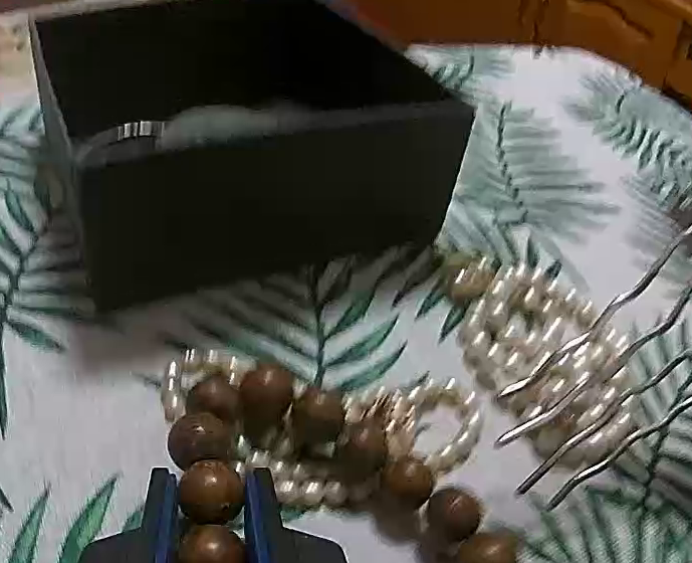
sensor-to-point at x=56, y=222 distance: 20.6 cm
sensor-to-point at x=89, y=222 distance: 15.2 cm
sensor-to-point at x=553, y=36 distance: 137.7 cm
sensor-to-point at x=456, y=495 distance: 13.6 cm
